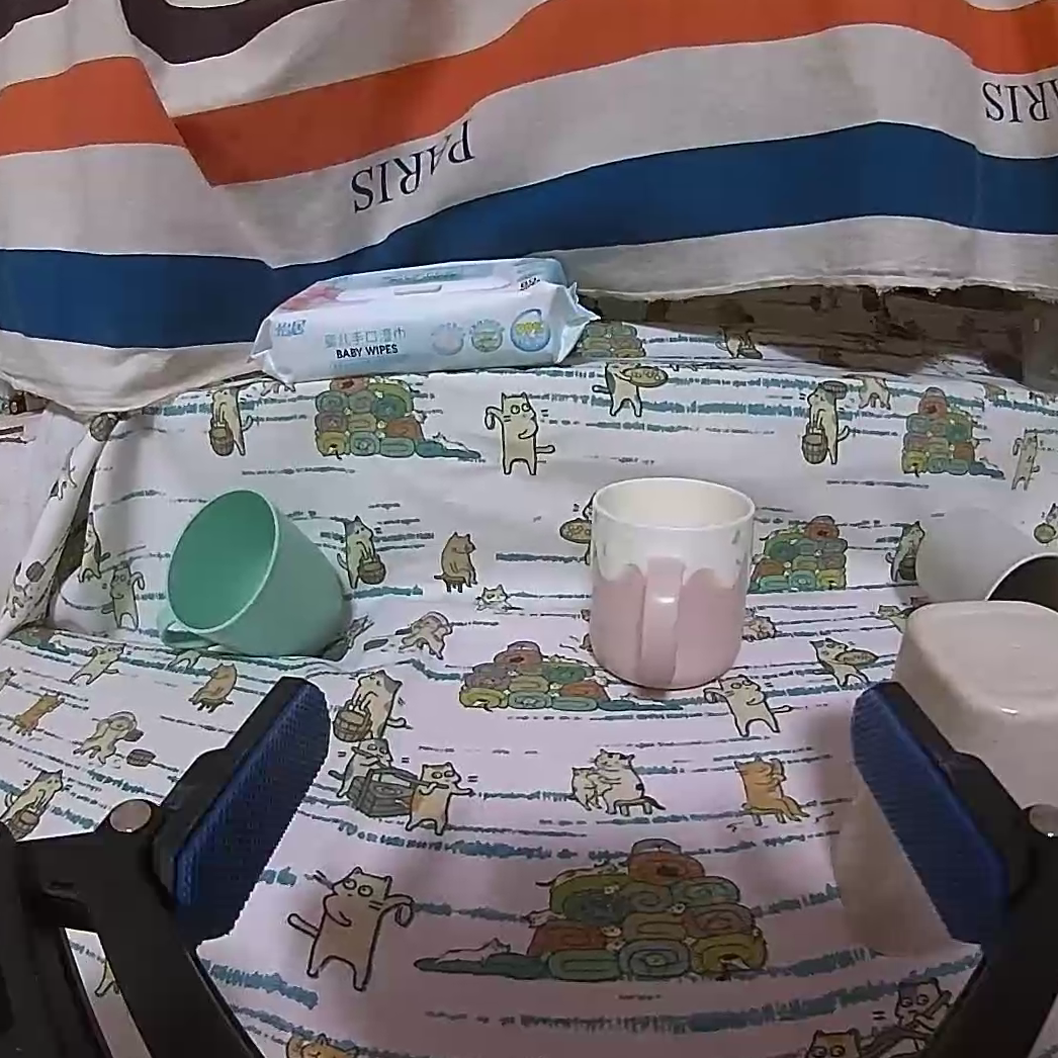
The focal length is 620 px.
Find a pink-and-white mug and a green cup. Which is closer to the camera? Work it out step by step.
Pink-and-white mug: at (670, 551), depth ≈ 27.8 cm
Green cup: at (226, 569), depth ≈ 33.9 cm
Comparison: 27.8 < 33.9
Answer: pink-and-white mug
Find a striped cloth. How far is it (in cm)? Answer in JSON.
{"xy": [254, 63], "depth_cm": 30.5}
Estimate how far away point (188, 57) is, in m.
0.303
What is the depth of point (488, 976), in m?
0.149
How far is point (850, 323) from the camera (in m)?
0.521
